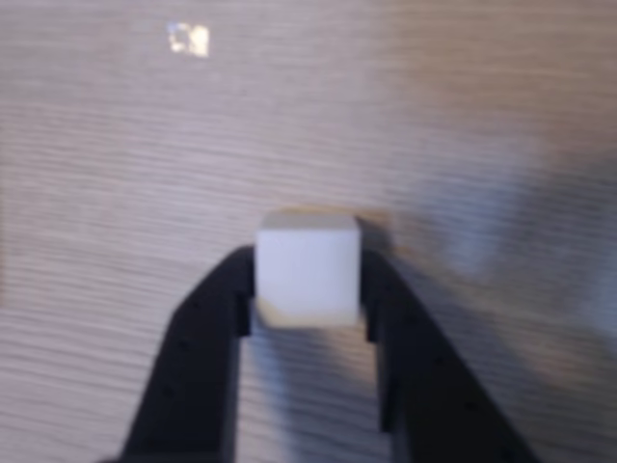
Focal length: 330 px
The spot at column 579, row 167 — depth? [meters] 0.110
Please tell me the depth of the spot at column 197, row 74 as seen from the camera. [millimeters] 120
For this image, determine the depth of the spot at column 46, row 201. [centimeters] 12.6
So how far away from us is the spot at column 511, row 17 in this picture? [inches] 4.4
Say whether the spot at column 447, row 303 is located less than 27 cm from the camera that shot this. yes
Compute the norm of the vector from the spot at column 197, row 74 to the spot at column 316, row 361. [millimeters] 113
